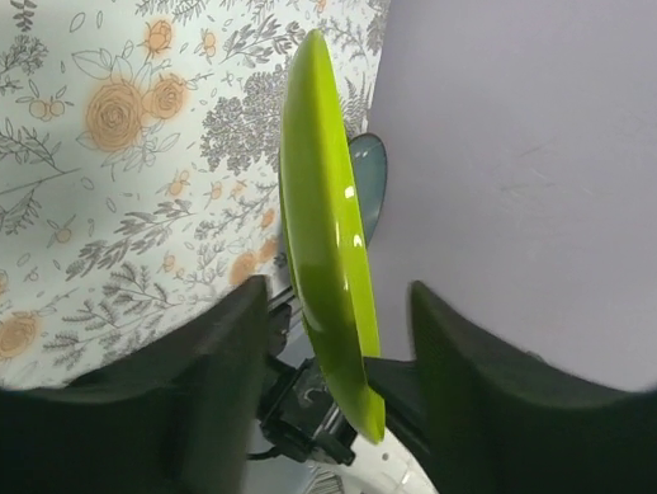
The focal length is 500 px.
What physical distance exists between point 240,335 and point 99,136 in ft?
0.759

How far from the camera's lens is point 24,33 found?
0.772 ft

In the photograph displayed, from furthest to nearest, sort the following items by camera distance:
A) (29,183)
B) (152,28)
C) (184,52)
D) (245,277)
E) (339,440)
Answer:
(245,277)
(339,440)
(184,52)
(152,28)
(29,183)

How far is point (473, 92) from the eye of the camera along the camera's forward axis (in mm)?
584

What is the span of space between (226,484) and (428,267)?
0.623 m

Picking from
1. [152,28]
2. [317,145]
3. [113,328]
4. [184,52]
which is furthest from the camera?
[113,328]

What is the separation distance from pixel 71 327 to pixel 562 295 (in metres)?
0.548

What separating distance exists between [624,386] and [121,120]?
65.1cm

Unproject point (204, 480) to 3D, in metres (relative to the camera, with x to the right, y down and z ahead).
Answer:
(-0.021, 0.039, 0.086)

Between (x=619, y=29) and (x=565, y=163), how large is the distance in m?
0.147

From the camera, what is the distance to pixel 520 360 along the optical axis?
0.085 m

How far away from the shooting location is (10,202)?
261mm

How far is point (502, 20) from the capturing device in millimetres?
542

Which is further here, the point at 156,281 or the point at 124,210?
the point at 156,281

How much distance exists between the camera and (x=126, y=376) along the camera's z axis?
0.076 meters

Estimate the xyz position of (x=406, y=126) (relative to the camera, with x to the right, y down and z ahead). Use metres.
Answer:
(0.102, -0.157, 0.640)

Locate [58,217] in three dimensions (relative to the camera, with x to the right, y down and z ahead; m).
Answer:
(-0.157, -0.017, 0.290)

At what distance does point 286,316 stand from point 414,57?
352 millimetres

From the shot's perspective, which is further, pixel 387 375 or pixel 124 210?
pixel 124 210

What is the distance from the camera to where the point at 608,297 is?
59.5 cm

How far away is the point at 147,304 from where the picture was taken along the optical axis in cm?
38.5

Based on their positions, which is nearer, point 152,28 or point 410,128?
point 152,28

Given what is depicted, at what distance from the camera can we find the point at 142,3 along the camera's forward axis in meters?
0.283
